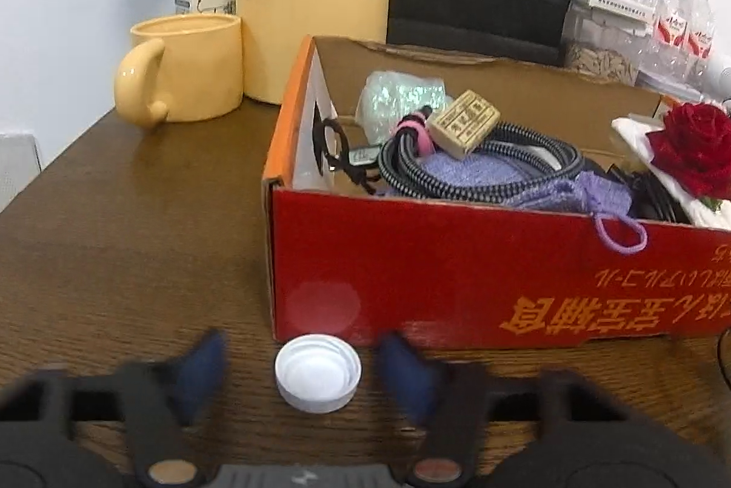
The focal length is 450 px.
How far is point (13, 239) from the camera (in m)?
0.225
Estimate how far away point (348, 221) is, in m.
0.132
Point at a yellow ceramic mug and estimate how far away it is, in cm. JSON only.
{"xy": [183, 65], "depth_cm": 32.9}
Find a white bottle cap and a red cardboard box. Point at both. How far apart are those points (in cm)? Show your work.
White bottle cap: at (317, 369), depth ≈ 15.3 cm
Red cardboard box: at (358, 264), depth ≈ 14.3 cm
Gap in the image plane ≈ 4.0 cm
Depth gap = 15.3 − 14.3 = 1.0 cm
Straight-line distance = √(gap in the image plane² + depth gap²) = √(4.0² + 1.0²) = 4.1 cm
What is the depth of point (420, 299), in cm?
15.1
